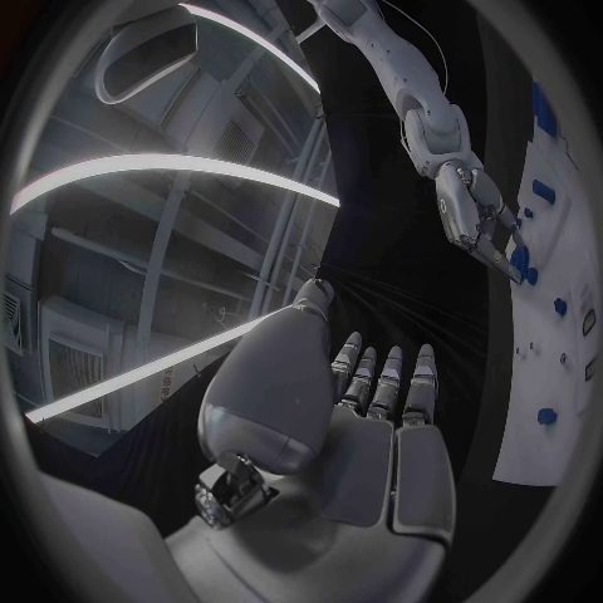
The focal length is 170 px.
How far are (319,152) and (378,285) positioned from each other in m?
2.496

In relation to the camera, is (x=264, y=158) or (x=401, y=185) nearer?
(x=401, y=185)

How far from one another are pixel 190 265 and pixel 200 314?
1.861 feet

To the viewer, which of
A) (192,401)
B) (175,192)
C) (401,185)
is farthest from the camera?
(175,192)

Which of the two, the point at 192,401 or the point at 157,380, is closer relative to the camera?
the point at 192,401

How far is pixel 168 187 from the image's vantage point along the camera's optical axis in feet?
4.439

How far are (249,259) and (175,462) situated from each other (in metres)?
1.974

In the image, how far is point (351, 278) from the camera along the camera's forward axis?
1381 millimetres

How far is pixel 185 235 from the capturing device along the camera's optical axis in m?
1.729

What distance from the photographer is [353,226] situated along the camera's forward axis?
1.444 metres

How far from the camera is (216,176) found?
1782mm

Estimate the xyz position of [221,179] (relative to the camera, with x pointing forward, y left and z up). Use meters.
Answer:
(1.845, 1.085, 1.300)

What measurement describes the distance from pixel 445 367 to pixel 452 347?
11.5cm

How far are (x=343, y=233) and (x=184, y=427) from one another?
65.99 inches

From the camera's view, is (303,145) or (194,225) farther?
(303,145)

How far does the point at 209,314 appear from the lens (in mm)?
2200

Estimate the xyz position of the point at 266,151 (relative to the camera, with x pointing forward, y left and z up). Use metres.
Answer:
(2.177, 0.578, 1.862)

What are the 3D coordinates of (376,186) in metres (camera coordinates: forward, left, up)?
(1.196, -0.586, 0.764)

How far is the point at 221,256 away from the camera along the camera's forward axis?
6.976ft

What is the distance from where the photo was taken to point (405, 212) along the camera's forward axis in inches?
42.67

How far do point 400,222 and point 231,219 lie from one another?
1.999 m

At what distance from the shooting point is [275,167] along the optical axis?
89.91 inches

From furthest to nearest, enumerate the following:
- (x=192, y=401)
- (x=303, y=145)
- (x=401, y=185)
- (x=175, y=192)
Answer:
(x=303, y=145) → (x=175, y=192) → (x=401, y=185) → (x=192, y=401)
